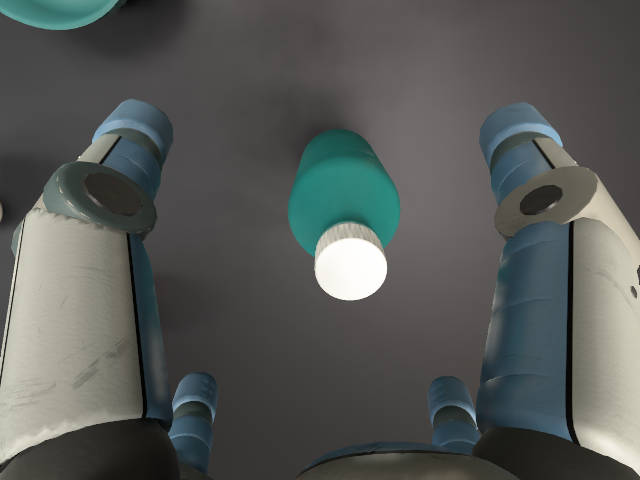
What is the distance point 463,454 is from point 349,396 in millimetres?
430

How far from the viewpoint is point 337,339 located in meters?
0.387

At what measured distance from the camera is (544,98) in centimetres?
27.6

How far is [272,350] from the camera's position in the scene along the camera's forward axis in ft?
1.299

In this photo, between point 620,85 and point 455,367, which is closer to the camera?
point 620,85

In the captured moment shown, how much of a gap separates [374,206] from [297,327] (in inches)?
9.59

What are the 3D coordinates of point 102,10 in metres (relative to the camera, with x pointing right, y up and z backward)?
(-0.135, 0.142, -0.212)

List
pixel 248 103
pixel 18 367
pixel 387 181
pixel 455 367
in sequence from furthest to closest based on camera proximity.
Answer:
pixel 455 367, pixel 248 103, pixel 387 181, pixel 18 367

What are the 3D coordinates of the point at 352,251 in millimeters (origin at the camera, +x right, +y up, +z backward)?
(13, -5, -136)

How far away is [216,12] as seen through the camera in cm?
25.4

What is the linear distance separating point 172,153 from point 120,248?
10.37 inches

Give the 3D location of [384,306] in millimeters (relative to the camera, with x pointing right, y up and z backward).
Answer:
(69, -71, -366)

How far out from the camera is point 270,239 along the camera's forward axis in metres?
0.335

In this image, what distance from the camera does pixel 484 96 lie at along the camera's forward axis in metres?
0.276

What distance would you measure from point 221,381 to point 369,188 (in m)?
0.348

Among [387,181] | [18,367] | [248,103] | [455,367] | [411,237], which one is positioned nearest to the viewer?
[18,367]

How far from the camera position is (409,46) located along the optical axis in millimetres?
262

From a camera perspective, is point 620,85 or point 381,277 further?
point 620,85

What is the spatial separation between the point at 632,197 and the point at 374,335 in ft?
0.904

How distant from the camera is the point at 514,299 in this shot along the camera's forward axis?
61 mm

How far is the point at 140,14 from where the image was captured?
10.07 inches

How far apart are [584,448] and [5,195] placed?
43.4cm

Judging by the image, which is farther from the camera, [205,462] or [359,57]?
[359,57]
